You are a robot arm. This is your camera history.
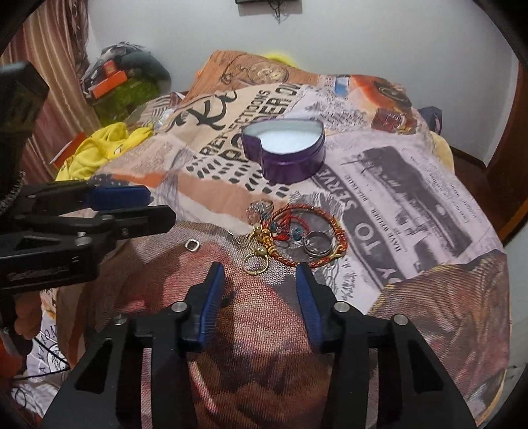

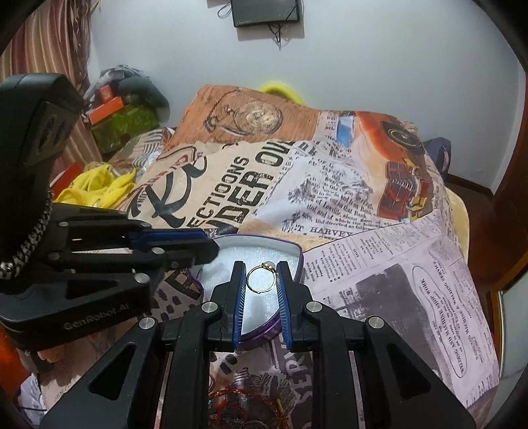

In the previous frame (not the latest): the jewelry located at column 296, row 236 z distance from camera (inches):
6.1
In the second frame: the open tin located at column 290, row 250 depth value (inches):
6.7
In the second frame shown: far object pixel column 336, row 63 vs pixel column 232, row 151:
pixel column 336, row 63
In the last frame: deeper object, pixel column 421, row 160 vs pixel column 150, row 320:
pixel column 421, row 160
